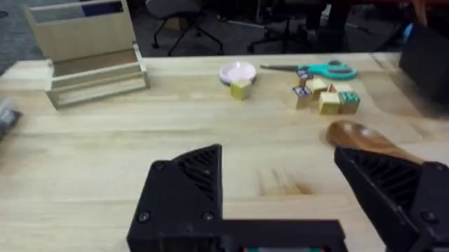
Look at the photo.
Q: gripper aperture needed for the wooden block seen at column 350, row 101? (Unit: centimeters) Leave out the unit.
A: 3.2
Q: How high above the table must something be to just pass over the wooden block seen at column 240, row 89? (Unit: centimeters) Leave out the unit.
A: 3.3
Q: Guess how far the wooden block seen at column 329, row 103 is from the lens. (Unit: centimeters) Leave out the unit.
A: 45.4
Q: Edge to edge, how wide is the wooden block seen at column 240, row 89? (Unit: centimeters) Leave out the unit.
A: 3.9
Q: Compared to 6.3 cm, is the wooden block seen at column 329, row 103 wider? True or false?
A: False.
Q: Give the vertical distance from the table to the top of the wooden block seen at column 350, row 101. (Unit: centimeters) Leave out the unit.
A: 3.2
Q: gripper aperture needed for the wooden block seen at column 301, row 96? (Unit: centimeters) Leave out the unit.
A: 3.3
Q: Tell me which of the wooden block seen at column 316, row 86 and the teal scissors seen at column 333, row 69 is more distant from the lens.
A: teal scissors
